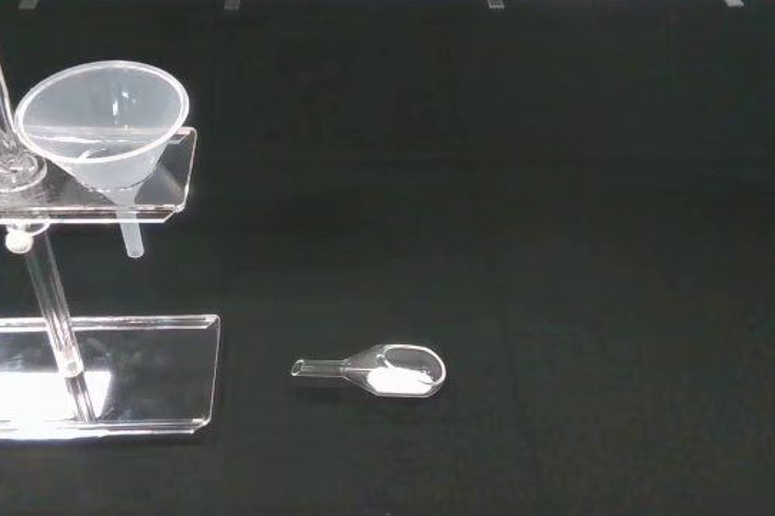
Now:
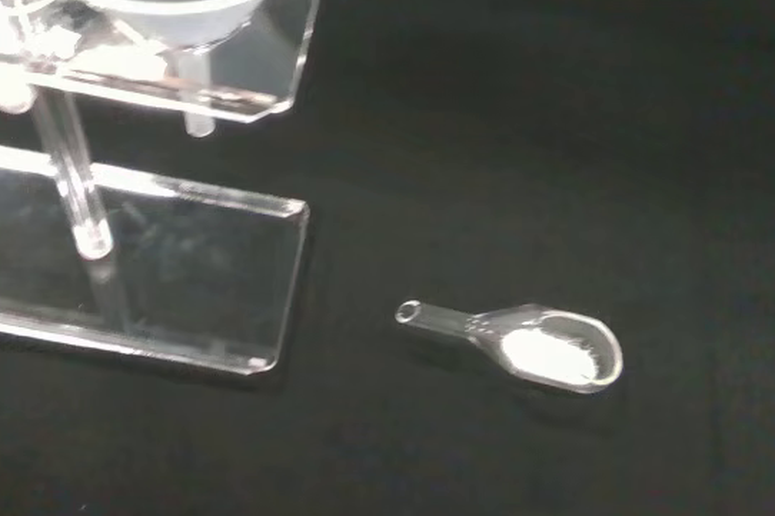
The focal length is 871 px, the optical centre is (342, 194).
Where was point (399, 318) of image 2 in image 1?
[293, 373]
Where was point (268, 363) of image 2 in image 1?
[204, 420]
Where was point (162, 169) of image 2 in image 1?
[114, 314]
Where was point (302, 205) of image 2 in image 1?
[215, 317]
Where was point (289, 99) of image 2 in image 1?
[183, 203]
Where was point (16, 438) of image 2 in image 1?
[32, 499]
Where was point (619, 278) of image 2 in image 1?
[442, 326]
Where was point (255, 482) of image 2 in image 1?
[206, 496]
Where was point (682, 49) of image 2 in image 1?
[466, 179]
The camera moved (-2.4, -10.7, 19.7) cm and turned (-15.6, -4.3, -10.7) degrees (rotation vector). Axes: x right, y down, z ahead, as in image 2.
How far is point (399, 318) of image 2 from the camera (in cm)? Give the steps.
Match in image 1: (293, 373)
Lens distortion: small
Corrected for the turn = (293, 373) rotated by (15.6, 4.3, 10.7) degrees = (349, 129)
Shift in y = 129 - 318 = -189 px
Pixels from centre = 129 - 194 = -65 px
Depth = (focal length * move down - pixels from centre * move ahead) / shift = (871 * (-10.7) - (-65) * 19.7) / (-189) = (-9319.7 - (-1280.5)) / (-189) = -8039.2 / (-189) = 42.5 cm
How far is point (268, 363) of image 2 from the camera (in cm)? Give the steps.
Match in image 1: (204, 420)
Lens distortion: small
Corrected for the turn = (204, 420) rotated by (15.6, 4.3, 10.7) degrees = (257, 156)
Shift in y = 156 - 363 = -207 px
Pixels from centre = 156 - 194 = -38 px
Depth = (focal length * move down - pixels from centre * move ahead) / shift = (871 * (-10.7) - (-38) * 19.7) / (-207) = (-9319.7 - (-748.6)) / (-207) = -8571.1 / (-207) = 41.4 cm
